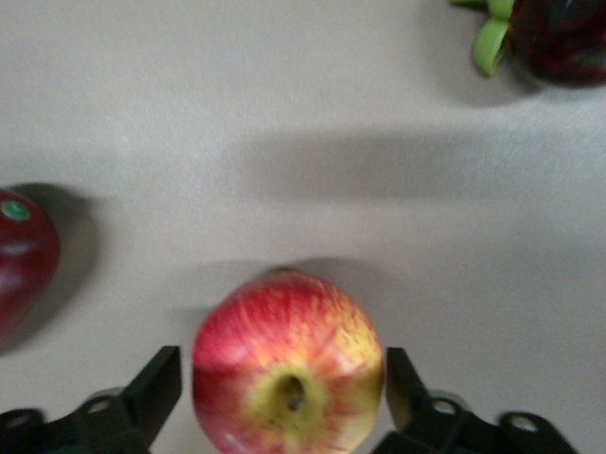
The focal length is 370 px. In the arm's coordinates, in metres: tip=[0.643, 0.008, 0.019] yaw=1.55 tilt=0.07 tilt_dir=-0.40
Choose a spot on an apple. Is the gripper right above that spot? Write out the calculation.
Apple: at (289, 371)
Where the gripper would land: (282, 369)
Error right in the image ~ 0.007 m
Error up in the image ~ 0.023 m
Image right, in the arm's axes = (cos(yaw), sin(yaw)) = (cos(1.55), sin(1.55)) = (0.021, 1.000)
Image up, in the arm's axes = (-sin(yaw), cos(yaw)) = (-1.000, 0.021)
Move = error right * image right + error up * image up = 0.007 * (0.021, 1.000) + 0.023 * (-1.000, 0.021) = (-0.023, 0.007) m
Target = tip + move = (0.643, 0.008) + (-0.023, 0.007) = (0.620, 0.015) m
Distance to move = sqrt((-0.023)**2 + 0.007**2) = 0.024 m
Lined up (within 0.02 m)? 0.024 >= 0.02, so no
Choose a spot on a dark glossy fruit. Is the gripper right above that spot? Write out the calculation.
Dark glossy fruit: at (30, 248)
Where the gripper would land: (282, 369)
Error right in the image ~ -0.095 m
Error up in the image ~ 0.061 m
Image right, in the arm's axes = (cos(yaw), sin(yaw)) = (cos(1.55), sin(1.55)) = (0.021, 1.000)
Image up, in the arm's axes = (-sin(yaw), cos(yaw)) = (-1.000, 0.021)
Move = error right * image right + error up * image up = -0.095 * (0.021, 1.000) + 0.061 * (-1.000, 0.021) = (-0.063, -0.094) m
Target = tip + move = (0.643, 0.008) + (-0.063, -0.094) = (0.580, -0.086) m
Distance to move = sqrt((-0.063)**2 + (-0.094)**2) = 0.113 m
Lined up (within 0.02 m)? 0.113 >= 0.02, so no
